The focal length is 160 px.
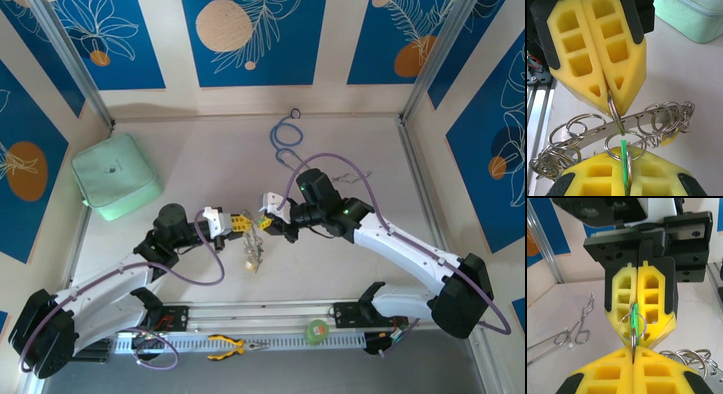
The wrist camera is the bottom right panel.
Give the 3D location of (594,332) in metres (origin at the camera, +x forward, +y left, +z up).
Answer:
(0.451, 0.083, -0.103)

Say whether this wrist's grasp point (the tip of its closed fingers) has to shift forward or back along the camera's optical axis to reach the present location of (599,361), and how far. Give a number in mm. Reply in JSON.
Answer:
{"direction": "back", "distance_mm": 18}

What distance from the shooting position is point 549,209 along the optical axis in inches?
27.95

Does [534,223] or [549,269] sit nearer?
[534,223]

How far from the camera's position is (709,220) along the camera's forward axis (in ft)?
0.352

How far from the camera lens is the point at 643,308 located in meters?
0.111

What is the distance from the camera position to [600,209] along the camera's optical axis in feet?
0.319

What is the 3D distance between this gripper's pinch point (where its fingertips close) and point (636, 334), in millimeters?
16

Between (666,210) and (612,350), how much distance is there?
33.5 centimetres

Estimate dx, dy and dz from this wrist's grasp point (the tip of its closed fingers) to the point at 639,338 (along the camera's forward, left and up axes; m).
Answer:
(0.013, -0.004, 0.007)

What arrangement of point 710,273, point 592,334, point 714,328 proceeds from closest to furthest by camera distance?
1. point 714,328
2. point 592,334
3. point 710,273

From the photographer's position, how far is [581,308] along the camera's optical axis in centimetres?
57.4

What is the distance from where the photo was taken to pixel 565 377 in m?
0.352

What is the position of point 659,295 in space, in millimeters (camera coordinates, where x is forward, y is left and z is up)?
(108, -24, 0)

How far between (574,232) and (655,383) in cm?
79.2

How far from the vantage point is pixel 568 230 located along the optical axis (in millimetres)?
743

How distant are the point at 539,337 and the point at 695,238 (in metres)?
0.510

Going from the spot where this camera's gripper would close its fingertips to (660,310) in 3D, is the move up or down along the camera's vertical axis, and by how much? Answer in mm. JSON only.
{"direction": "up", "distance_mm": 25}

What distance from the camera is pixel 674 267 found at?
0.106 m

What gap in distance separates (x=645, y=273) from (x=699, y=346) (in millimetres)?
296

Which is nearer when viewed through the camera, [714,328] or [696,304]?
[714,328]

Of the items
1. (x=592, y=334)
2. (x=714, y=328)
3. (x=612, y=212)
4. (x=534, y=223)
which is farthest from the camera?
(x=534, y=223)

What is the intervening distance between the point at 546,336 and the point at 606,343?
0.205 metres

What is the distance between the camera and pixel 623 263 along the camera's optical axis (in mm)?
122

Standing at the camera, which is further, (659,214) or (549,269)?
(549,269)

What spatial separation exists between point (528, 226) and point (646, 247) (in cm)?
82.2

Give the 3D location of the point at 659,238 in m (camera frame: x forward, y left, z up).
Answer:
(0.113, -0.025, 0.041)
